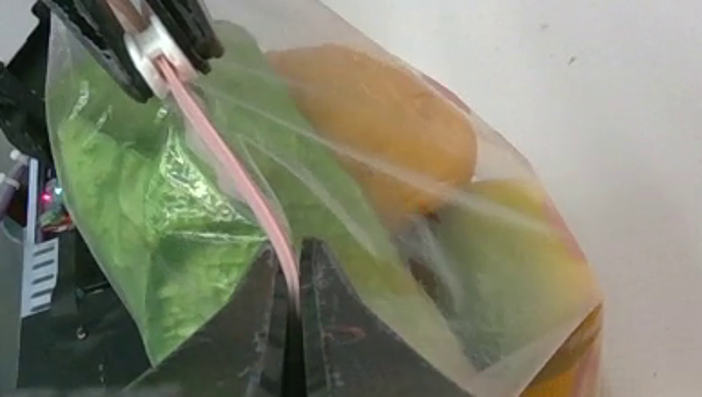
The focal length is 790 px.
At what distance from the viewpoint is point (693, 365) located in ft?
1.298

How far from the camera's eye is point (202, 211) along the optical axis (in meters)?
0.155

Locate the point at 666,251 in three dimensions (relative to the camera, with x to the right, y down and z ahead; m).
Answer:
(0.167, 0.027, 0.428)

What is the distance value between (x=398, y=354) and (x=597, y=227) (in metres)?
0.377

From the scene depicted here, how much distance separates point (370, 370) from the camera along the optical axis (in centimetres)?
8.5

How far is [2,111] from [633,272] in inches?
14.97

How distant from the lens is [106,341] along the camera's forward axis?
50.0cm

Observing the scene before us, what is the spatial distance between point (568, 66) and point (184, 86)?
403 millimetres

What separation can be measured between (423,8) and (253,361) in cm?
50.6

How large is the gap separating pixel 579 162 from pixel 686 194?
2.38 inches

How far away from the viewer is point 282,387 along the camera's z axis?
8.1 centimetres

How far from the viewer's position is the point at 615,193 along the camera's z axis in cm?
45.3

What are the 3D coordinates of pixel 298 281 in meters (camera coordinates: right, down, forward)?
(-0.008, 0.012, 0.119)

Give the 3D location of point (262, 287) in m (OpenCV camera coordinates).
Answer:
(-0.013, 0.013, 0.115)

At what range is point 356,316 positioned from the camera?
0.337 feet

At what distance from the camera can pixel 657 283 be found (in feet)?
1.379

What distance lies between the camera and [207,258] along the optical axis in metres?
0.154
